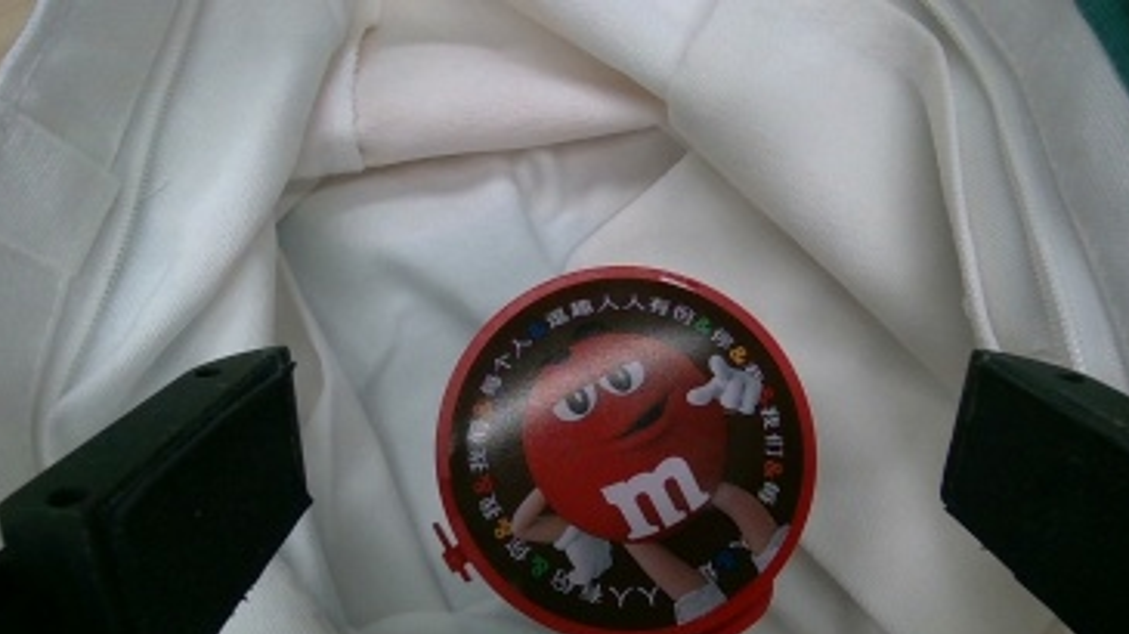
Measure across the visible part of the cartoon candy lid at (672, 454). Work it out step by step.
Physical size ≈ 6.2 cm
Edge pixels: (437, 454), (811, 454)
Apparent size = 811 − 437 = 374 px
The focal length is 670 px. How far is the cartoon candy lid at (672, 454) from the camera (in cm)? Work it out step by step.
Depth = focal length × physical size ÷ apparent size = 670 × 6.2 ÷ 374 = 11.1 cm
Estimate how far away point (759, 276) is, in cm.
19.1
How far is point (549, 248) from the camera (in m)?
0.201
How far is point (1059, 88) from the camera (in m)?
0.129
